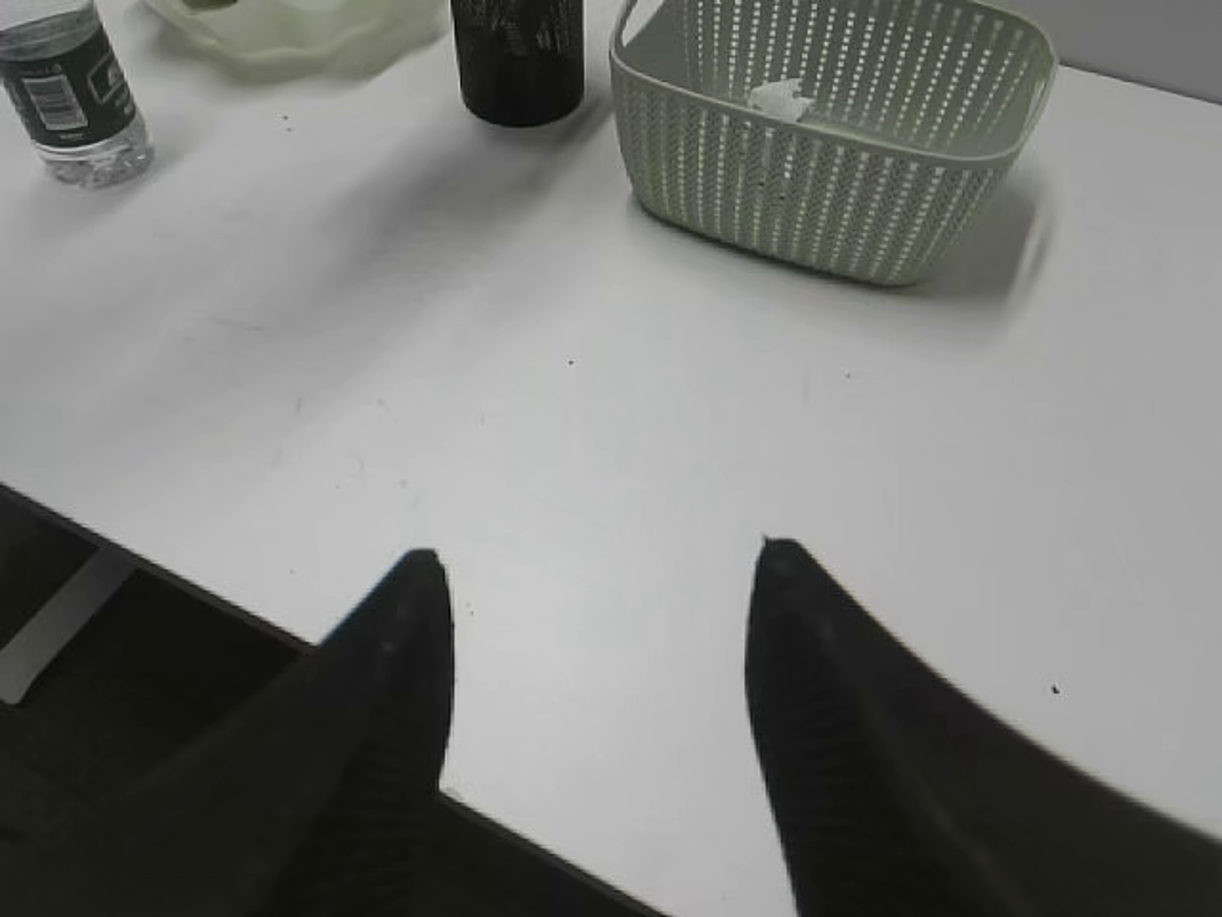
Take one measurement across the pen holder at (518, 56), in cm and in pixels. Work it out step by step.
Physical size ≈ 7.5 cm
Opposite edges: (459, 63), (585, 63)
Apparent size = 585 − 459 = 126 px
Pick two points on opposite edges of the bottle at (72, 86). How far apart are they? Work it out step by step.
Physical size ≈ 5.6 cm
Opposite edges: (15, 110), (119, 67)
Apparent size = √((119 − 15)² + (110 − 67)²) = 113 px
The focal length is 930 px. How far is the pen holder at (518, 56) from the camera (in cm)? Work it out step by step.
Distance from the camera = focal length × physical size ÷ apparent size = 930 × 7.5 ÷ 126 = 55.4 cm
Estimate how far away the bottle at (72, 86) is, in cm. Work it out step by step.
Distance from the camera = focal length × physical size ÷ apparent size = 930 × 5.6 ÷ 113 = 46.1 cm
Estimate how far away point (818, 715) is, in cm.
9.3
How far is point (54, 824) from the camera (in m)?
1.004
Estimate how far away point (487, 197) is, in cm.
52.6
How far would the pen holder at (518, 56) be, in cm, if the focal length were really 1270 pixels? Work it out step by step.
Distance from the camera = focal length × physical size ÷ apparent size = 1270 × 7.5 ÷ 126 = 75.6 cm
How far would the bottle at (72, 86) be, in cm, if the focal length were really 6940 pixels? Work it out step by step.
Distance from the camera = focal length × physical size ÷ apparent size = 6940 × 5.6 ÷ 113 = 343.9 cm
